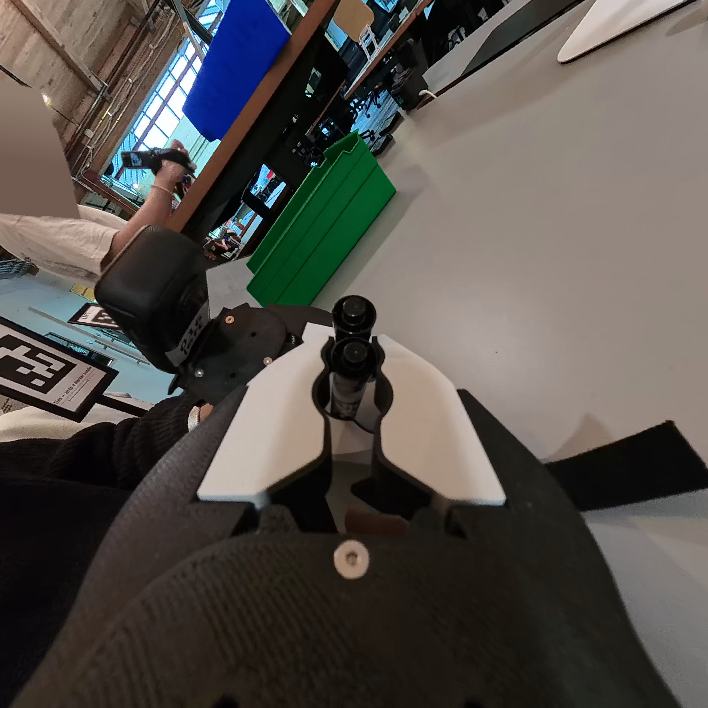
- camera depth of the grey table at x=536, y=229: 0.221 metres
- camera depth of the markers at x=353, y=314: 0.115 metres
- camera depth of the white tray at x=613, y=27: 0.267 metres
- camera depth of point x=68, y=596: 0.199 metres
- camera depth of point x=395, y=231: 0.403 metres
- camera depth of point x=139, y=388: 4.007 metres
